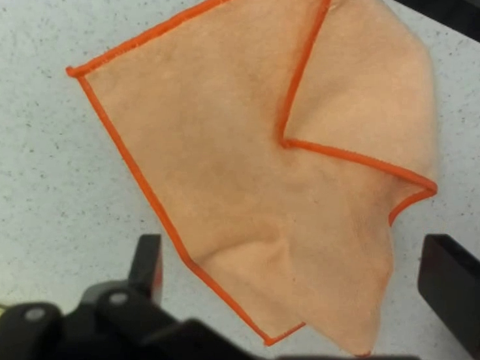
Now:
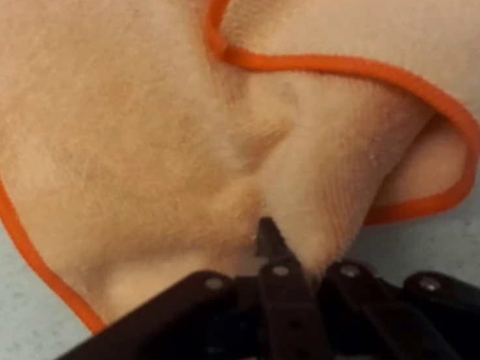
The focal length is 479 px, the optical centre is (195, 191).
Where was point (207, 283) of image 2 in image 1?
on the gripper
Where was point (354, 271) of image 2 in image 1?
on the gripper
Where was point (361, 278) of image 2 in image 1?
on the gripper
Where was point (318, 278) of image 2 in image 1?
on the gripper
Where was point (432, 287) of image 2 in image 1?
on the gripper
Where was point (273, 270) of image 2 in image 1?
on the gripper
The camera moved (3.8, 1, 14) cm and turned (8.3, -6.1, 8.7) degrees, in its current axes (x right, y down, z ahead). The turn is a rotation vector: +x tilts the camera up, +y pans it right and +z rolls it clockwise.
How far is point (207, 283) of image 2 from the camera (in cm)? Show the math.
Match in image 1: it moves with the camera, so can't triangulate
Estimated depth ≈ 11.9 cm
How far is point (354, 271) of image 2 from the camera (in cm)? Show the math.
Match in image 1: it moves with the camera, so can't triangulate
Estimated depth ≈ 12.7 cm
